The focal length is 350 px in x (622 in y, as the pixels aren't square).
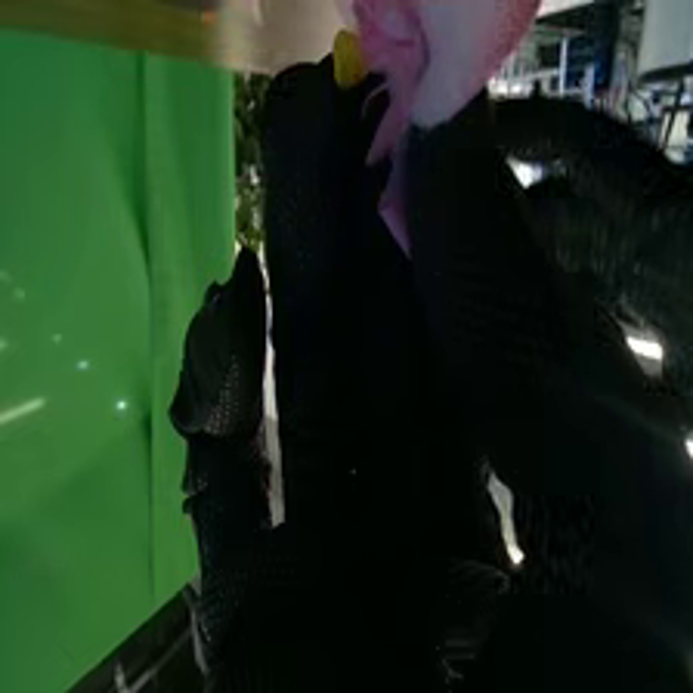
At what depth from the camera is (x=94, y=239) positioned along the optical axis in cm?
107.0

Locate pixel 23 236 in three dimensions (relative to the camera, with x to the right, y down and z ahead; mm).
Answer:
(-879, -163, 934)

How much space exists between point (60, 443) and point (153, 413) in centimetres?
27.1

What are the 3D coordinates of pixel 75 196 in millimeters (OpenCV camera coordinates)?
(-809, -245, 1023)

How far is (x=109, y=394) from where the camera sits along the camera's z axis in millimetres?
1139

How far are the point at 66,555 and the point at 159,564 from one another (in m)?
0.301

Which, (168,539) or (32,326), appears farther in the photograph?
(168,539)

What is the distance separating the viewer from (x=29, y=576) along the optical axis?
1004mm

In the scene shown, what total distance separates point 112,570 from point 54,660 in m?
0.189

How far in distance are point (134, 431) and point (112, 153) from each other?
524 mm

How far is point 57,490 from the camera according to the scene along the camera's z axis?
1044mm

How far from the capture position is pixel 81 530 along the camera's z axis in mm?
1102

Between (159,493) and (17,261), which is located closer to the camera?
(17,261)

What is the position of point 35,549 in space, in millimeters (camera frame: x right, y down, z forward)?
(-917, 337, 1012)

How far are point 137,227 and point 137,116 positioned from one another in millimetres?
205

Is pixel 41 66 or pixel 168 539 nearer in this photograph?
pixel 41 66

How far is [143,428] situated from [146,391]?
7.5 centimetres

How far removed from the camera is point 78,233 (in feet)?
3.394

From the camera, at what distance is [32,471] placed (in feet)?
3.259

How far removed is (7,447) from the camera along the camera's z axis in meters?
0.948

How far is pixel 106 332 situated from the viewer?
1.118 m
